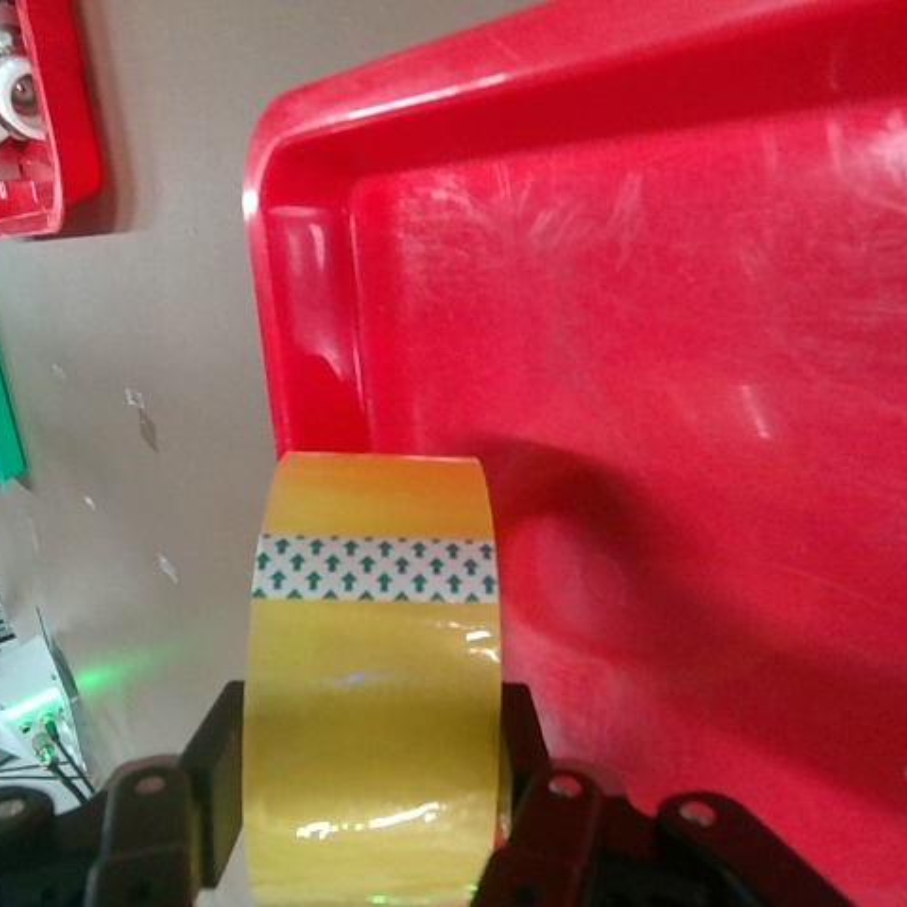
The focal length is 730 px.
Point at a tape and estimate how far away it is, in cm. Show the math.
Pixel: (373, 662)
Endpoints: (246, 680), (501, 680)
Span in pixels = 501 - 246 = 255 px
True span ≈ 4.6 cm
Distance = focal length · true span / span in pixels = 730 · 4.6 / 255 = 13.2 cm
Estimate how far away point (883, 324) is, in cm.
13.4
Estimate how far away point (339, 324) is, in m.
0.264
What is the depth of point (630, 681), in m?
0.206
